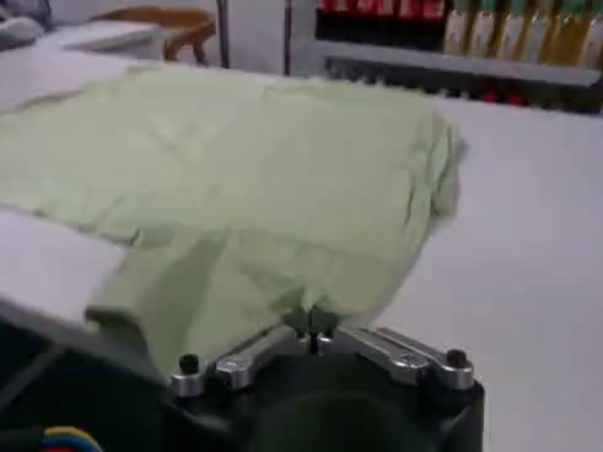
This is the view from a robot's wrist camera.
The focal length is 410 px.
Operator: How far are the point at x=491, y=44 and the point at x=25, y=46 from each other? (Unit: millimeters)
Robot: 1240 mm
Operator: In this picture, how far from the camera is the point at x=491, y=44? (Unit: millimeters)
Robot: The point at x=491, y=44 sits about 1224 mm away.
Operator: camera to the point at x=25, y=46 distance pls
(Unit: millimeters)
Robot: Approximately 906 mm.
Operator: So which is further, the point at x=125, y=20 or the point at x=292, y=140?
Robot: Farther: the point at x=125, y=20
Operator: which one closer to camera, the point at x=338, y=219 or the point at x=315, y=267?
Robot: The point at x=315, y=267 is nearer.
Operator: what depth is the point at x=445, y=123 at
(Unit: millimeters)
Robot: Roughly 538 mm.
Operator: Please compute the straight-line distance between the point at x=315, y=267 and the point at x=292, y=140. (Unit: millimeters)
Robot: 238 mm or so.
